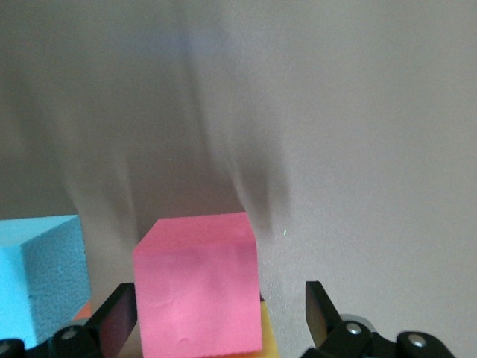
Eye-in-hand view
[INFO] fingertips → the light blue block: 9.1cm
